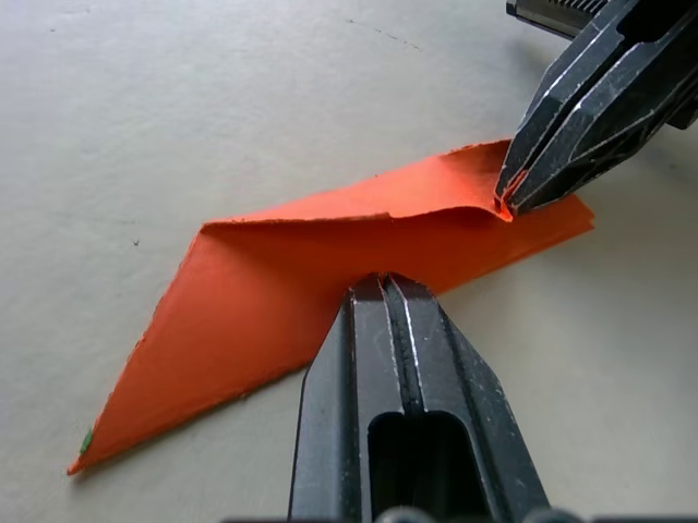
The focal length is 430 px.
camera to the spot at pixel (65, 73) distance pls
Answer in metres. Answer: 0.143 metres.
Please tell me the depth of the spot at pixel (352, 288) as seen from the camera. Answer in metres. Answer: 0.086 metres.
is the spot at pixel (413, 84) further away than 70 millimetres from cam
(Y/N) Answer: Y
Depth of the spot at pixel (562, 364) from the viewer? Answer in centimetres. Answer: About 11.2 centimetres from the camera.
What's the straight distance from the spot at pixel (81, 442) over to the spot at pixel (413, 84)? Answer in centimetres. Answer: I get 15.1 centimetres.
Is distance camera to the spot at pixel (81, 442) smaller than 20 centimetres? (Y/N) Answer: Y
